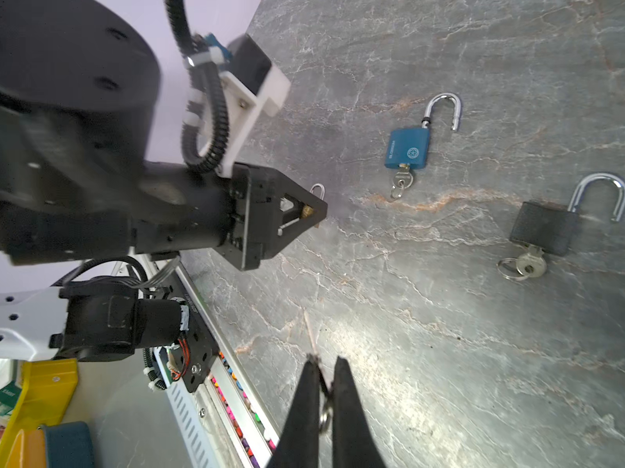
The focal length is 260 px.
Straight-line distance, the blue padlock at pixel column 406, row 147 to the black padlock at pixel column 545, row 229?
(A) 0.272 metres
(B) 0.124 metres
B
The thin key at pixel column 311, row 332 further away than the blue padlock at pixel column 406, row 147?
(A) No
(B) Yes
B
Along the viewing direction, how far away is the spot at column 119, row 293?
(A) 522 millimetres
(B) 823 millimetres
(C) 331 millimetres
C
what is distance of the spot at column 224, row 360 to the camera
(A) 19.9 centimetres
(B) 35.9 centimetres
B
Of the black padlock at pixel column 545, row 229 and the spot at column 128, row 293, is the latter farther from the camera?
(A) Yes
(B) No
A
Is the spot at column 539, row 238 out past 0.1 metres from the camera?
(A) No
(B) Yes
B
